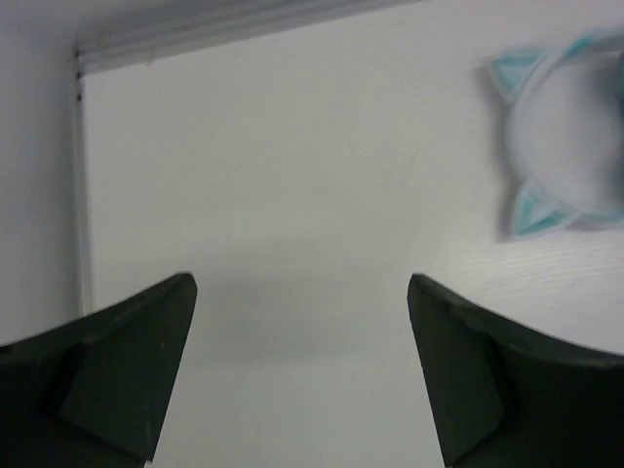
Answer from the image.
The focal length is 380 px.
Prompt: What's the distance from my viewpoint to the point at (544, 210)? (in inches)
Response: 13.8 inches

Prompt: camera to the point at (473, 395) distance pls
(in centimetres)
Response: 8.9 centimetres

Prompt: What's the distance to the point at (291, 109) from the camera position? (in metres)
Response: 0.406 metres

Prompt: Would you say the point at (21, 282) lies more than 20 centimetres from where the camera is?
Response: yes

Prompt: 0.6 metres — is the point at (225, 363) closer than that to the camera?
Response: yes

